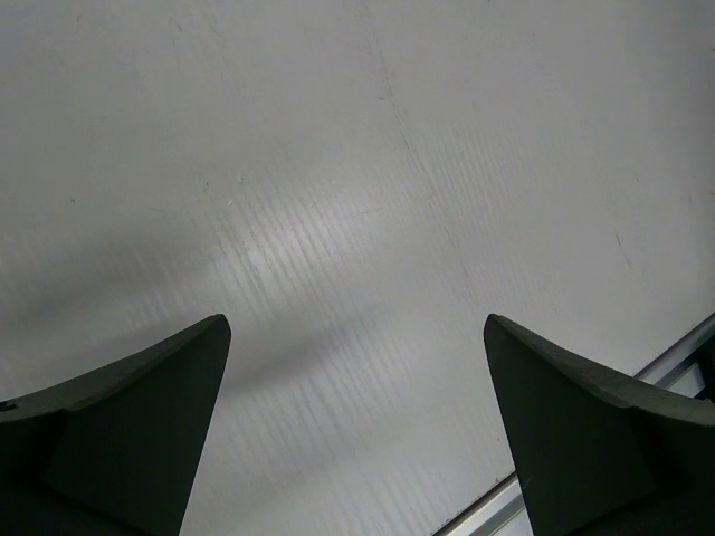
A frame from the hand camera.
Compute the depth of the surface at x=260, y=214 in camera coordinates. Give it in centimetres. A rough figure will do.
about 20 cm
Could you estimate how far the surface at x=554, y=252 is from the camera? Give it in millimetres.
about 268 mm
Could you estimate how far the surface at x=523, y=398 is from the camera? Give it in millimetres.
about 117 mm
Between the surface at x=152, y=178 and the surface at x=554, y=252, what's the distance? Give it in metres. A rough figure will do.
about 0.23 m
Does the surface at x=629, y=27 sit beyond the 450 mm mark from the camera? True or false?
false
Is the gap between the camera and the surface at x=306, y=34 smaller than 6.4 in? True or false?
false
